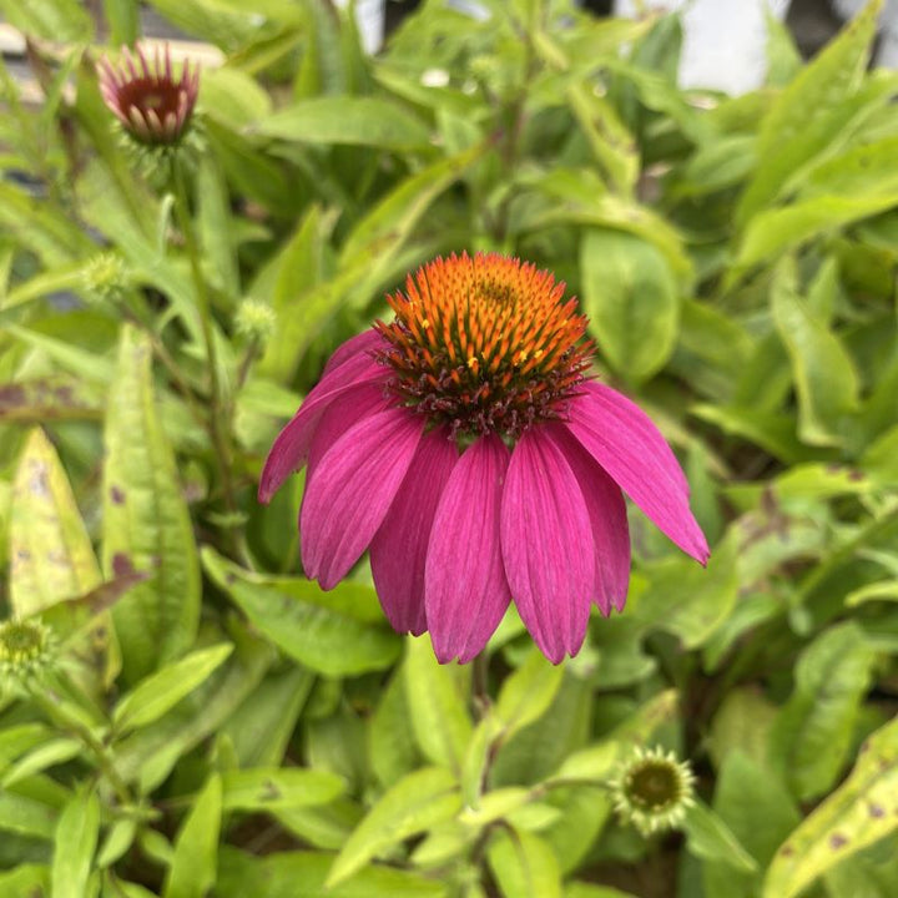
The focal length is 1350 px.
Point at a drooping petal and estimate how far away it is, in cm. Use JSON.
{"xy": [546, 544], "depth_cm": 19.3}
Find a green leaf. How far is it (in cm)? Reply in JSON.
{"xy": [147, 521], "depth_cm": 31.1}
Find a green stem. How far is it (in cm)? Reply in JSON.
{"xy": [206, 334], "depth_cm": 27.7}
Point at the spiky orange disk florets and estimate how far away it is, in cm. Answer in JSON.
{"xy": [484, 343], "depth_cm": 20.9}
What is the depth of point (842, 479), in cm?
32.9
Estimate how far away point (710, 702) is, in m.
0.371
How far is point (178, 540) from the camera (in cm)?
31.2
